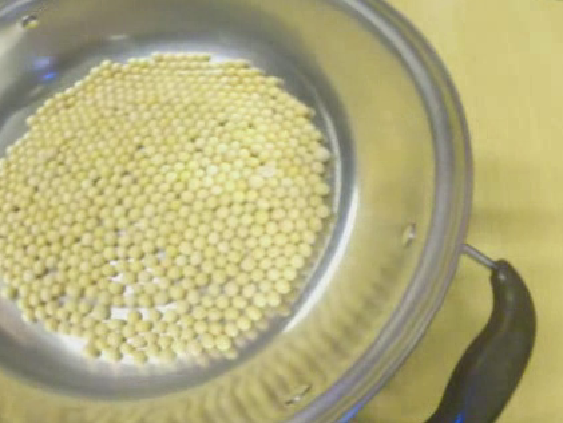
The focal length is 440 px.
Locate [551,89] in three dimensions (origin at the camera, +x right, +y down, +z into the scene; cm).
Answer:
(20.0, -11.4, 26.8)

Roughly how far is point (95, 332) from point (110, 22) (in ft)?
0.65

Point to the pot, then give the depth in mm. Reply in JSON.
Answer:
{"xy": [149, 217], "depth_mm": 195}

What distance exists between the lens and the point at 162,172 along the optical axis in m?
0.21

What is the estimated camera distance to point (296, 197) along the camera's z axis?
199mm

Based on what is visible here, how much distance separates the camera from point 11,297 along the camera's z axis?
0.581ft

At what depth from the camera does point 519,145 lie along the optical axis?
23.7cm

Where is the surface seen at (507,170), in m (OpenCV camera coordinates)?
(0.131, -0.031, 0.227)

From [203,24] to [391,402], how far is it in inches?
9.74

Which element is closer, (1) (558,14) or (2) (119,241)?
(2) (119,241)

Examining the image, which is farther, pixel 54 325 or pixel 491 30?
pixel 491 30

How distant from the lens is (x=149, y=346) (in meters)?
0.17

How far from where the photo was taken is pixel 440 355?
0.567ft

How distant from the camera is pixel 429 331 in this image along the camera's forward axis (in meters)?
0.18

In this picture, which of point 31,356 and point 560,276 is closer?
point 31,356

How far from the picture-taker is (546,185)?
0.733 feet

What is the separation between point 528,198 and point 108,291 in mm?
229
